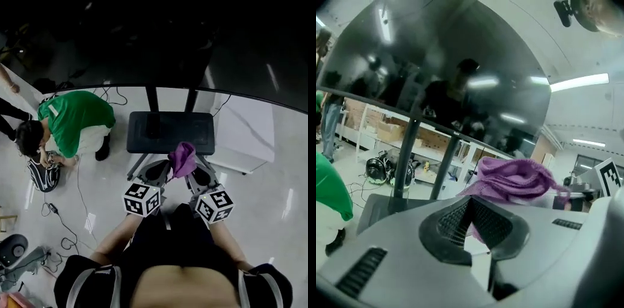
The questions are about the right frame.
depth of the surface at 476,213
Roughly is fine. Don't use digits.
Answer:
Nine centimetres
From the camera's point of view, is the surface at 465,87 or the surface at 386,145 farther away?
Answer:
The surface at 386,145
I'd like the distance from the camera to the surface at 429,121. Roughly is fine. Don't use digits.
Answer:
Twenty-six centimetres
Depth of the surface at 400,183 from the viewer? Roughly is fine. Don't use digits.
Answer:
Thirty-five centimetres
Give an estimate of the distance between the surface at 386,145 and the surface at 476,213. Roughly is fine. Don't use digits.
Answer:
Two hundred thirty-six centimetres
